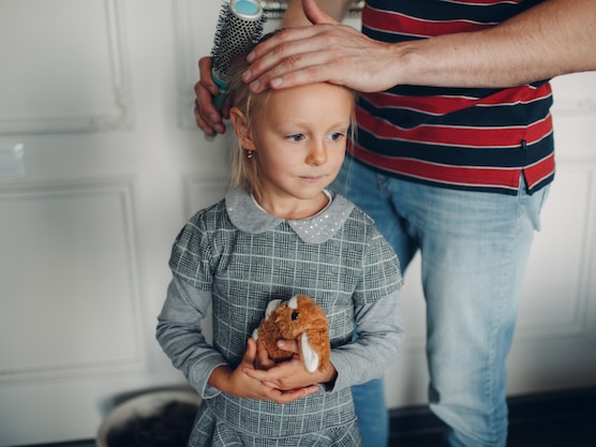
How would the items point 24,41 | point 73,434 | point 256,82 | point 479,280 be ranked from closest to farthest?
1. point 256,82
2. point 479,280
3. point 24,41
4. point 73,434

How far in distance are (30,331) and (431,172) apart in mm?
1220

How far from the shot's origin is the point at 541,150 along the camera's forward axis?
1.06 metres

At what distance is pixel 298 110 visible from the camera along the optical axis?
0.86 m

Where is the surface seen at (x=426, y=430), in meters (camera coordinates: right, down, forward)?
(0.41, 0.67, 1.86)

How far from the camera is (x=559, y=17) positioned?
879 millimetres

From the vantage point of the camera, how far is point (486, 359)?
115 cm

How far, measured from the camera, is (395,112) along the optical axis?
1.12 meters

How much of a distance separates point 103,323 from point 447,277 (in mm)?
1027

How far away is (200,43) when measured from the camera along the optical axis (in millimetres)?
1472

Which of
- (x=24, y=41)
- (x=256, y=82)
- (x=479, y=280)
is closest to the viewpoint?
(x=256, y=82)

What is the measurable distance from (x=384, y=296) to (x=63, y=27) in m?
1.04

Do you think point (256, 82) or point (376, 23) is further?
point (376, 23)

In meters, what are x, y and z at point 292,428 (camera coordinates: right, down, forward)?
(-0.01, 0.34, 0.96)

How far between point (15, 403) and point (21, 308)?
0.30 m

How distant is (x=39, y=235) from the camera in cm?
157

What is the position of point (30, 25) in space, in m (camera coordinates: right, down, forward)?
(-0.65, -0.48, 1.41)

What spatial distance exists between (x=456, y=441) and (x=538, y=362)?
82cm

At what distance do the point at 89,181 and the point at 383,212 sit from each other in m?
0.81

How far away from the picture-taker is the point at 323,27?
34.3 inches

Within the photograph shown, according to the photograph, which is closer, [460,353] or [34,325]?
[460,353]

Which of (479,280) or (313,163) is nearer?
(313,163)

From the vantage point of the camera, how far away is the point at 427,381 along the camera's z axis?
1.85 meters
